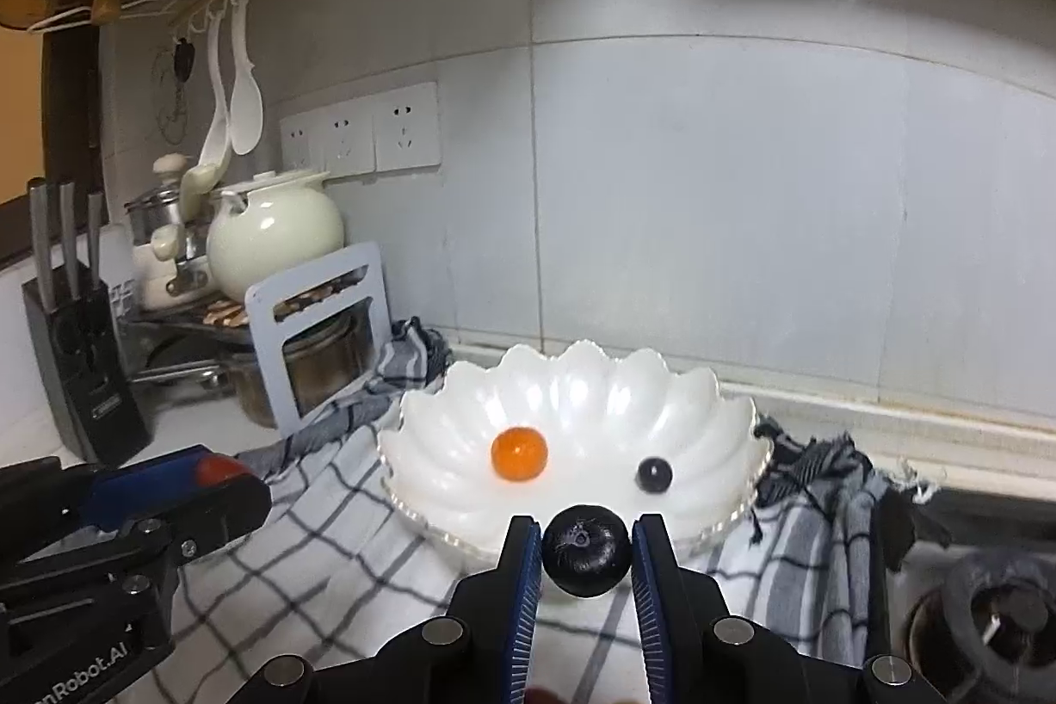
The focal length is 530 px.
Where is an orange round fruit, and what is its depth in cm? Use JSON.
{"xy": [517, 453], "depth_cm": 40.7}
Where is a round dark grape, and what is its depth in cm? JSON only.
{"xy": [584, 550], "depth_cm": 11.6}
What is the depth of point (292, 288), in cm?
42.6
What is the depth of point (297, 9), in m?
0.456
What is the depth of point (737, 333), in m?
0.472
